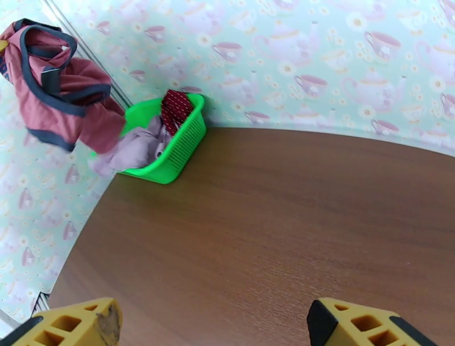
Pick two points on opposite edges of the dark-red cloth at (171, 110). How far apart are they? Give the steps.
Actual span ≈ 9.6 cm
Endpoints: (163, 123), (185, 93)
Span in the image = √((185 − 163)² + (123 − 93)²) = 37 px
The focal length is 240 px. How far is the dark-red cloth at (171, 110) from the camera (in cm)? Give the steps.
Depth = focal length × actual span / span in the image = 240 × 9.6 / 37 = 62.3 cm
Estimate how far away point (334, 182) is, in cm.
39.7
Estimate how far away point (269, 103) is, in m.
0.534
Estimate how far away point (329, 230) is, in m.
0.354
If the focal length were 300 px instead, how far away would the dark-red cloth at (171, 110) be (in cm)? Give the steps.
Depth = focal length × actual span / span in the image = 300 × 9.6 / 37 = 77.8 cm
